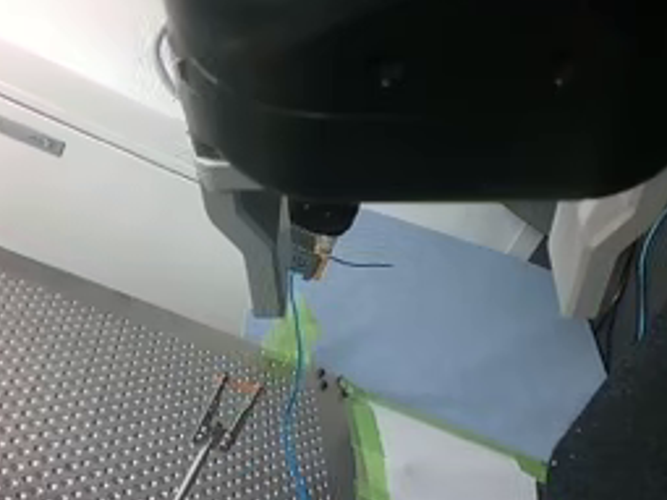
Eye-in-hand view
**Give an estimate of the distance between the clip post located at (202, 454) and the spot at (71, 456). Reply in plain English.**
Measured in 3D, the distance from the clip post located at (202, 454) to the spot at (71, 456) is 15 centimetres.

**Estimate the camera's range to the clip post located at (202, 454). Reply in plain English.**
From the lens, the clip post located at (202, 454) is about 61 centimetres away.

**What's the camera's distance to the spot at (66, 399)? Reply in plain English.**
The spot at (66, 399) sits 75 centimetres from the camera.

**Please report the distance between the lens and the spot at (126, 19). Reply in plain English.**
The spot at (126, 19) has a depth from the camera of 157 centimetres.

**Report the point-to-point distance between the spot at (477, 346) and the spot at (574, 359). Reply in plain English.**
The spot at (477, 346) and the spot at (574, 359) are 20 centimetres apart.

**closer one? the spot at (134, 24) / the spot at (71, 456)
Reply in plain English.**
Between the spot at (134, 24) and the spot at (71, 456), the one that comes first in depth is the spot at (71, 456).

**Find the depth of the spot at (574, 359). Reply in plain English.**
The spot at (574, 359) sits 139 centimetres from the camera.

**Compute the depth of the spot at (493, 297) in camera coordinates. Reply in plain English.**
The spot at (493, 297) is at a depth of 143 centimetres.

